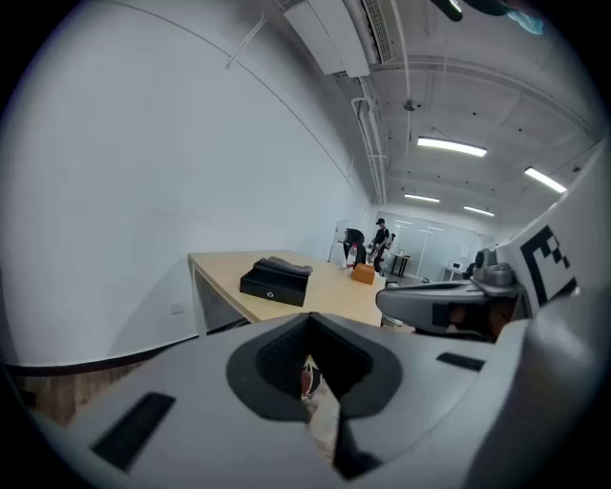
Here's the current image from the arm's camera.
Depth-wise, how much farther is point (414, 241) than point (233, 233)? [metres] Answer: About 3.36 m.
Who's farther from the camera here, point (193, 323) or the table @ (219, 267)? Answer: Point (193, 323).
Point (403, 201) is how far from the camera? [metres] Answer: About 4.53 m.
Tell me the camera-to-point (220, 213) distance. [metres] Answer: About 0.85 m.
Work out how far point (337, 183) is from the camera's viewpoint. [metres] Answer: About 2.24 m.
